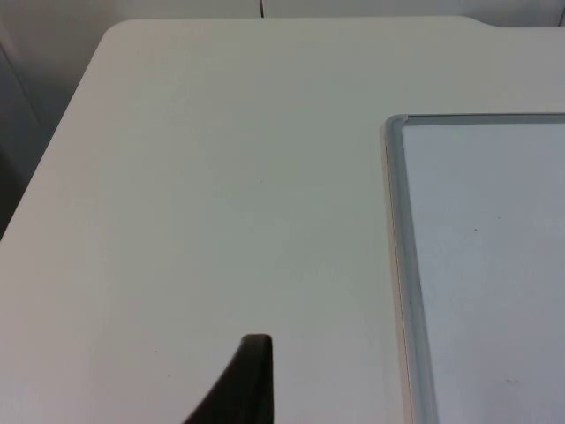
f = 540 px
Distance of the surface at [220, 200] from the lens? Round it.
52 centimetres

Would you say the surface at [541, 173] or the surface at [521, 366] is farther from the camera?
the surface at [541, 173]

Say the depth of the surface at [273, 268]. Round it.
46 centimetres

